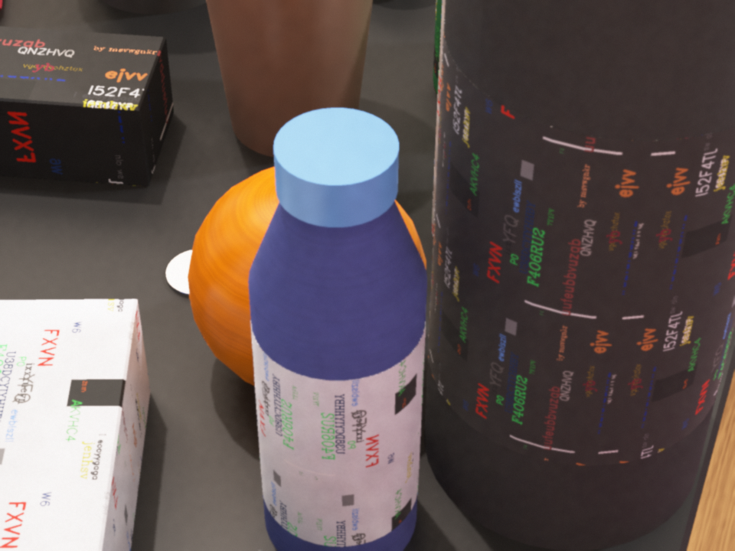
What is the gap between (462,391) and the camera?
1.356ft

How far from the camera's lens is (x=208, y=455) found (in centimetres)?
46.1

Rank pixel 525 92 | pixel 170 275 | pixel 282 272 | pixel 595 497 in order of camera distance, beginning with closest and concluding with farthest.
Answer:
pixel 525 92, pixel 282 272, pixel 595 497, pixel 170 275

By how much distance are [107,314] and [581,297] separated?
0.514 feet

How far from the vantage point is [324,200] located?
34.0 cm

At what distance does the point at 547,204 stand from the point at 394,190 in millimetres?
37

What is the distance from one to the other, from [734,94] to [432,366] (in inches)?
5.51

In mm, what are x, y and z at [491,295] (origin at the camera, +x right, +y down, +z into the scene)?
(32, 5, 379)

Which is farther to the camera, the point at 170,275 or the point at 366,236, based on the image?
the point at 170,275

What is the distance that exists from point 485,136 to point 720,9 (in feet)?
0.219

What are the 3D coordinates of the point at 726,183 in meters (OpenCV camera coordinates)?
(0.085, -0.022, 0.346)

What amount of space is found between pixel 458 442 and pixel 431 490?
2.9cm

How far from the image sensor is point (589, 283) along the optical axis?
0.361 metres

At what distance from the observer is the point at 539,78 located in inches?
12.86

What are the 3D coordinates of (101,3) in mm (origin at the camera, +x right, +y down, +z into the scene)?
(-120, -122, 653)

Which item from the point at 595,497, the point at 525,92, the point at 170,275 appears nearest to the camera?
the point at 525,92

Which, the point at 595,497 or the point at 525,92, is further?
the point at 595,497

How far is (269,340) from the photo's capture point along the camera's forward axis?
0.371 m

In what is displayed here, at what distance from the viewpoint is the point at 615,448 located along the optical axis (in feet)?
1.324

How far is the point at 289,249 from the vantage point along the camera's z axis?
13.99 inches

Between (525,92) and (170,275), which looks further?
(170,275)

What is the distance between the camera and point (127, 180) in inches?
21.93

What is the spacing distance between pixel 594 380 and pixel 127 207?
0.231 metres
